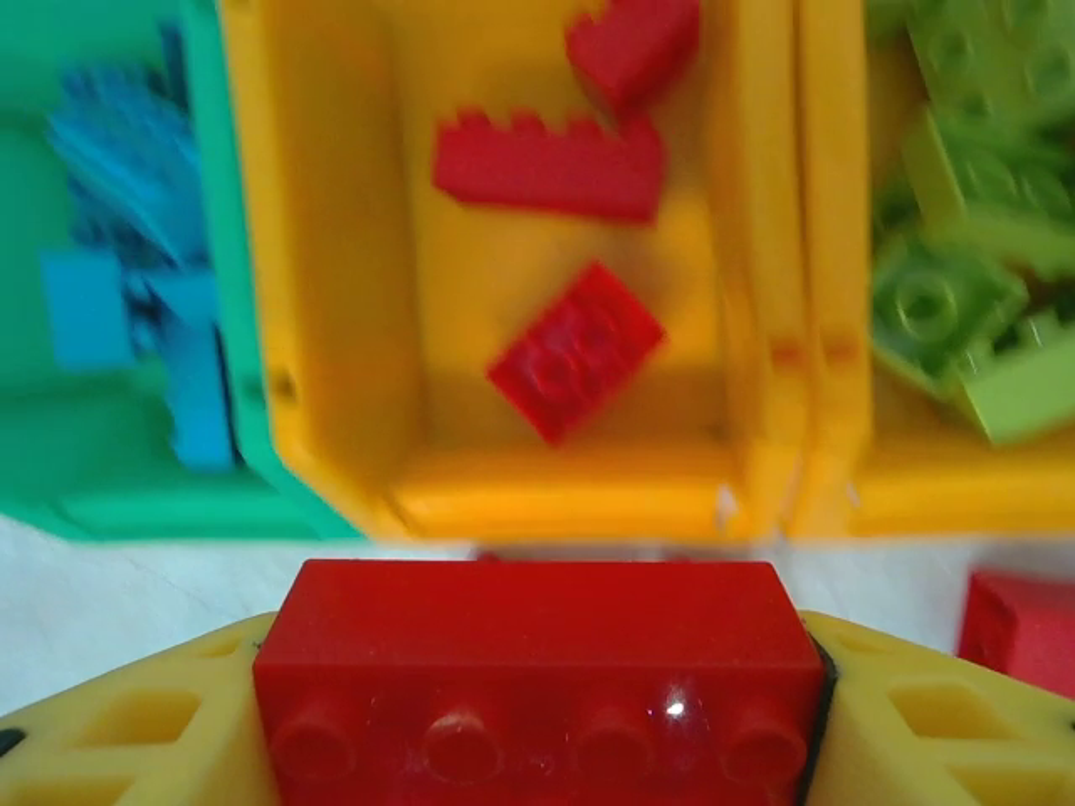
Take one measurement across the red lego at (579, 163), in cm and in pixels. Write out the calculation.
True span ≈ 6.3 cm
Endpoints: (438, 147), (663, 173)
Span in pixels = sqrt((663 - 438)^2 + (173 - 147)^2) = 226 px
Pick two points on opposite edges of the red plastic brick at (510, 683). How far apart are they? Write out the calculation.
True span ≈ 5.9 cm
Endpoints: (256, 683), (822, 683)
Span in pixels = 822 - 256 = 566 px
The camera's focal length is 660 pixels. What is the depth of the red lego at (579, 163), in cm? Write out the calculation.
Depth = focal length * true span / span in pixels = 660 * 6.3 / 226 = 18.4 cm
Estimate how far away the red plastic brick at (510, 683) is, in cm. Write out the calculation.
Depth = focal length * true span / span in pixels = 660 * 5.9 / 566 = 6.9 cm
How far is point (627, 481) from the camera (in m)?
0.183
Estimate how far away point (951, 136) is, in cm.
15.1
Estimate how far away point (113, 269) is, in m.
0.186
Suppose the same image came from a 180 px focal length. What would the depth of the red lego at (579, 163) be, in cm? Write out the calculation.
Depth = focal length * true span / span in pixels = 180 * 6.3 / 226 = 5.0 cm
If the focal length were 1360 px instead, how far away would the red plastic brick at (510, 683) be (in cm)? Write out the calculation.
Depth = focal length * true span / span in pixels = 1360 * 5.9 / 566 = 14.2 cm
